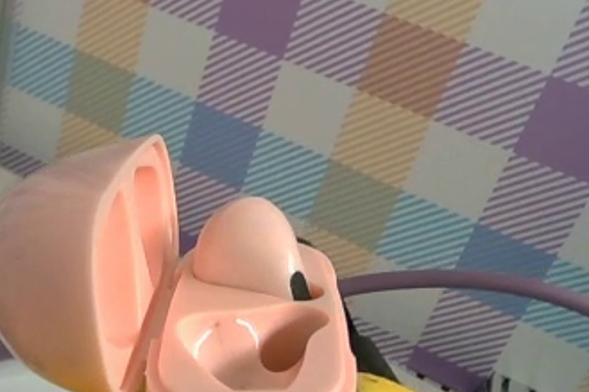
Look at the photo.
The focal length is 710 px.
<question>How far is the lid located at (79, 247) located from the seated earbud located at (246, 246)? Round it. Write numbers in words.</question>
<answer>Two centimetres</answer>
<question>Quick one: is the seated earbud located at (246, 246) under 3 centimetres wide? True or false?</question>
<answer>True</answer>
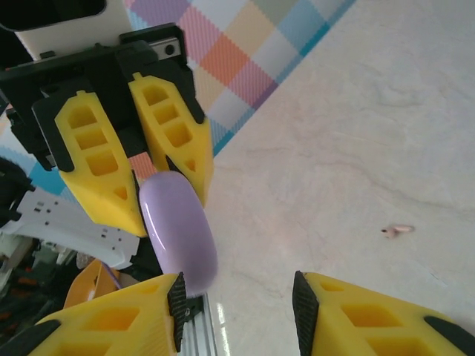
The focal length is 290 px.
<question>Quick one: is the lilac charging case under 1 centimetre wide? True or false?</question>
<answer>False</answer>
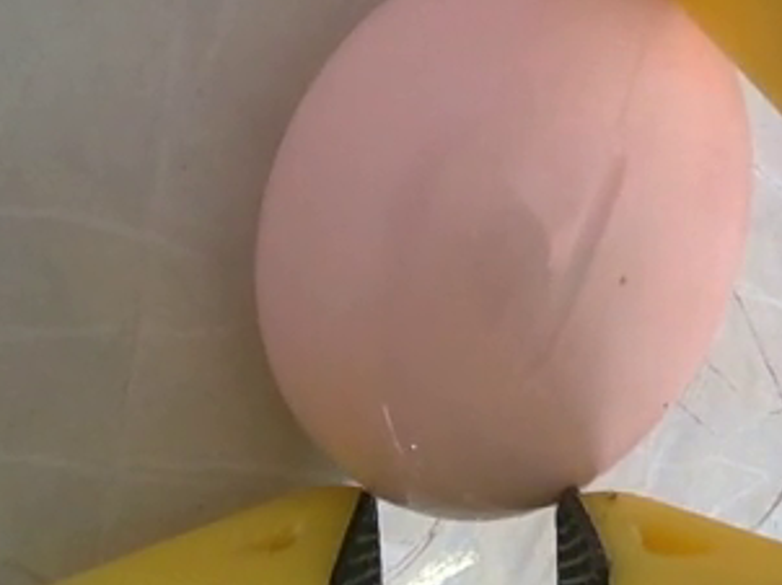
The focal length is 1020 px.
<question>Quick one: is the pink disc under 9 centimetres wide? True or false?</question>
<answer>True</answer>
